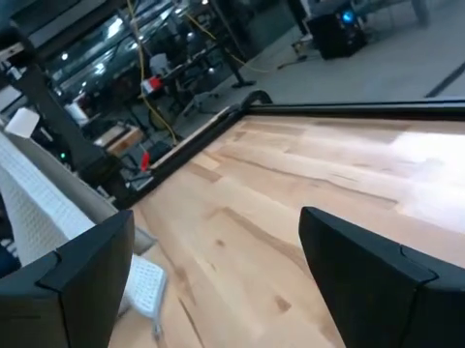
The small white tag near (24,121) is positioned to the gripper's left.
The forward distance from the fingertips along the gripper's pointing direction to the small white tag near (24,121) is 11.8 inches.
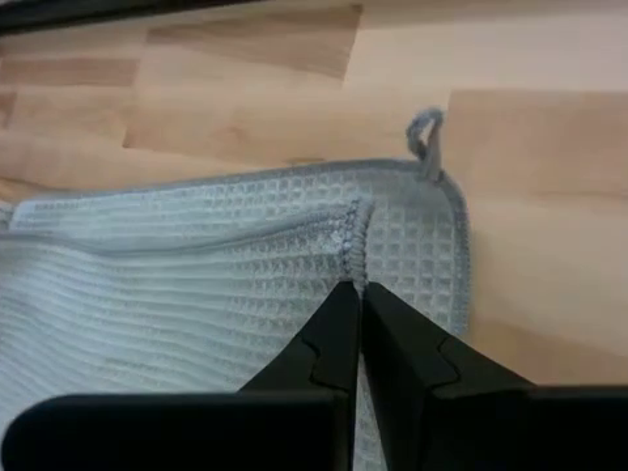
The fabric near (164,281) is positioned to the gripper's left.
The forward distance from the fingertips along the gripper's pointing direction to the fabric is 4.7 inches.
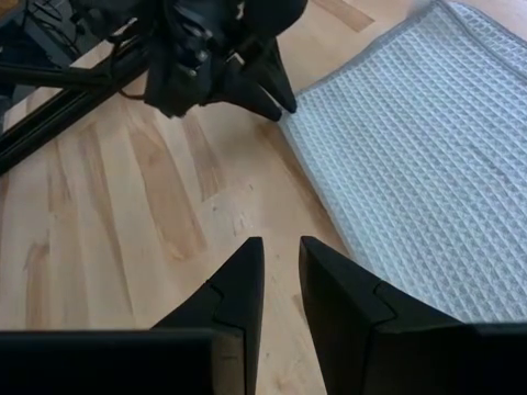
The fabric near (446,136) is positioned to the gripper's right.
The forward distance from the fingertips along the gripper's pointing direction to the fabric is 7.0 inches.
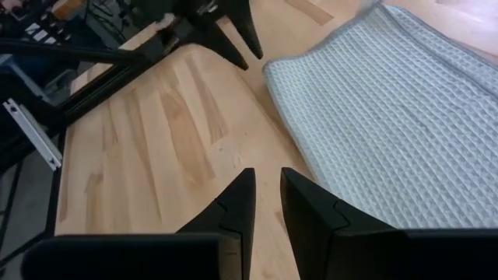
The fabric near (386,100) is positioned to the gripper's right.
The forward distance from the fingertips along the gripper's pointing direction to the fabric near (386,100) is 6.9 inches.
